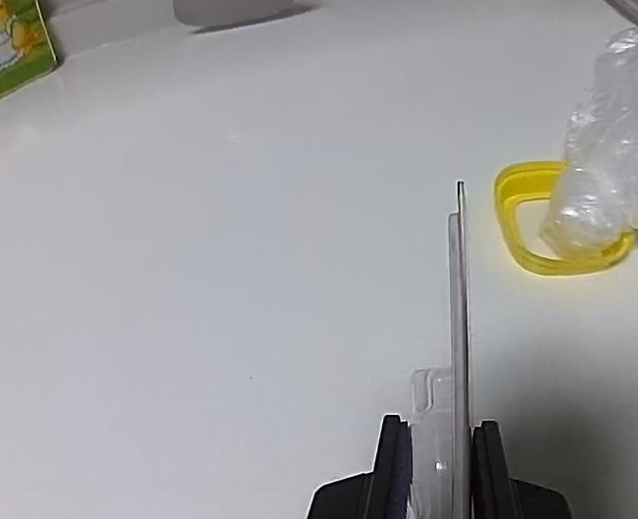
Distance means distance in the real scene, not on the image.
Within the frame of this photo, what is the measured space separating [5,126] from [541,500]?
1.476ft

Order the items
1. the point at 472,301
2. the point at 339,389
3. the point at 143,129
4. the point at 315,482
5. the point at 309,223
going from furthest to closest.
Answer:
the point at 143,129, the point at 309,223, the point at 472,301, the point at 339,389, the point at 315,482

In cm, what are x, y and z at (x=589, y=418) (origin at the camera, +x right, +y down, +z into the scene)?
(11.4, 6.9, 23.2)

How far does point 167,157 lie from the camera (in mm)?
362

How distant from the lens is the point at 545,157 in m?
0.34

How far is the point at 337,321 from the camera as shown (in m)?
0.28

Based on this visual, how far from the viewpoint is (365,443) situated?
23.7cm

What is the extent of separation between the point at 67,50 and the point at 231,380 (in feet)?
1.15

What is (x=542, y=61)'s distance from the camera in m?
0.41

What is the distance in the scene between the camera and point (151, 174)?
355 millimetres

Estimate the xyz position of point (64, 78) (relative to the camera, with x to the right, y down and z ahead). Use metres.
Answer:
(-0.212, -0.144, 0.444)

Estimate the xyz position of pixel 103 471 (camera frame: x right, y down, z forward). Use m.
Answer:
(-0.096, 0.088, 0.237)

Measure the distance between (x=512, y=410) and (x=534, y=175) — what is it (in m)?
0.14

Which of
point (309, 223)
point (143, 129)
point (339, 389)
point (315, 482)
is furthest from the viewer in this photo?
point (143, 129)

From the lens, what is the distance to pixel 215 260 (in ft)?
1.00

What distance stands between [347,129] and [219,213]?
0.10 meters

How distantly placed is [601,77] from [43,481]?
34.1cm

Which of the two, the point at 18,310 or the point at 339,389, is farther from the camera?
the point at 18,310

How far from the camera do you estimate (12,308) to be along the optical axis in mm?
297

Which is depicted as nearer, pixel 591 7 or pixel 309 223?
pixel 309 223

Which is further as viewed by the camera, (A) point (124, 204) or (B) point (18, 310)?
(A) point (124, 204)

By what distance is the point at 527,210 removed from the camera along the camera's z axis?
0.31 metres

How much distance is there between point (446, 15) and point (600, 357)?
0.33 metres
